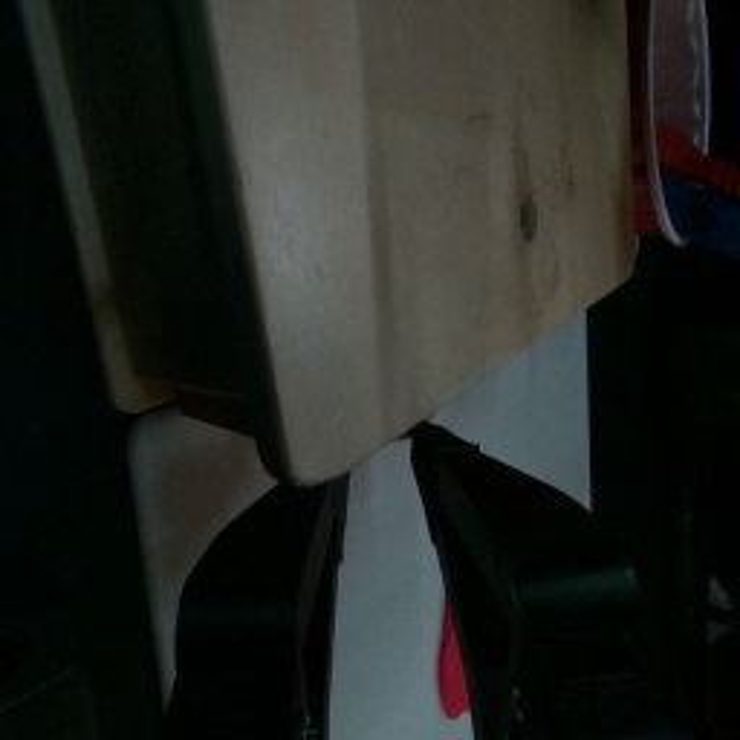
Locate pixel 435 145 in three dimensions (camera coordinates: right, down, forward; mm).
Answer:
(11, -29, 79)

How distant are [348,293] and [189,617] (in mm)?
45

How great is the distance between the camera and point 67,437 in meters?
0.125

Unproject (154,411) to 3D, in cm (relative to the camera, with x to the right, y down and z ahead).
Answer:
(-6.7, 1.0, 13.9)

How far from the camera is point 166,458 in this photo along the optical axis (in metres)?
0.142

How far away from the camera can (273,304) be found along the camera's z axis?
2.33 inches

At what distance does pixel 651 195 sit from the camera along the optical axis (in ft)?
0.513

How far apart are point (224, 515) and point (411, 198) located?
11.5cm

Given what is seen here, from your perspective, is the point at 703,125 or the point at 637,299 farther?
the point at 637,299

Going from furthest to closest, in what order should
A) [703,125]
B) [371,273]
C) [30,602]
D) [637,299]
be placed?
[637,299] → [703,125] → [30,602] → [371,273]

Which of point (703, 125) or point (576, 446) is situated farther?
point (576, 446)

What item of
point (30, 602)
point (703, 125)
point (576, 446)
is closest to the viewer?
point (30, 602)

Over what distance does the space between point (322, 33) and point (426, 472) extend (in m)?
0.089

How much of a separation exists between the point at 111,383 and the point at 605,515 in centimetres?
38.4

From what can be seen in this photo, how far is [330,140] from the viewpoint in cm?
6.4

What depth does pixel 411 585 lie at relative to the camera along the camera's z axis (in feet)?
0.718

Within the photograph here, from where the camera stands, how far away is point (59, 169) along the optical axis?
0.121 metres

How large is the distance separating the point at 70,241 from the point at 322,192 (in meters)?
0.095

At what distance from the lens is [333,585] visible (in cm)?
11.4

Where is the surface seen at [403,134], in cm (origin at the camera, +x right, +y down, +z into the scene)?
(0.5, -2.9, 7.3)

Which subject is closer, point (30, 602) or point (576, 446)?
point (30, 602)

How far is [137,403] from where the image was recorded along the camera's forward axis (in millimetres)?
128

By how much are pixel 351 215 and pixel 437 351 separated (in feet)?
0.084
